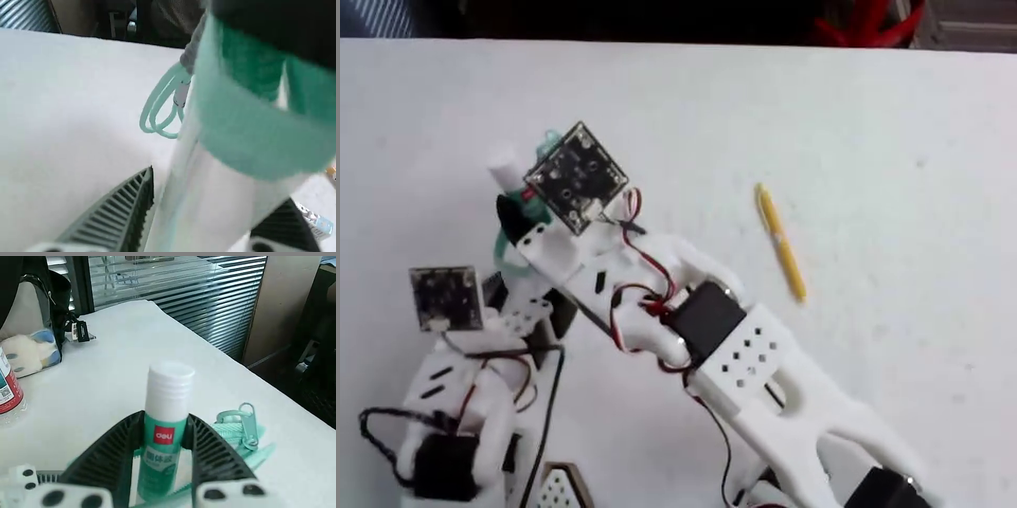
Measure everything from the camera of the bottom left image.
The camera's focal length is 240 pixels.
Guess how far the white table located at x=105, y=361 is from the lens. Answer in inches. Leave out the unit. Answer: 18.5
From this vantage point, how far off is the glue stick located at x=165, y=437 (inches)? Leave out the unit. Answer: 4.9
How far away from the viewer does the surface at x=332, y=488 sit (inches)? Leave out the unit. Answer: 13.8
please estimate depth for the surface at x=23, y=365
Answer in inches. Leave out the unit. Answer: 15.4
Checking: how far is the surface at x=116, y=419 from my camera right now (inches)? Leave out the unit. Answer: 15.0
